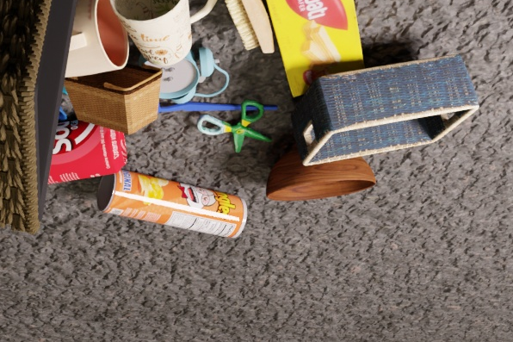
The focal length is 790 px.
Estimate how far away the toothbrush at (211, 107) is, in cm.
102.0
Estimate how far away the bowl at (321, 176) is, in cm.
107.4
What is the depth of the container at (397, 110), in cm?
96.0
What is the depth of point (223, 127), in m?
1.043
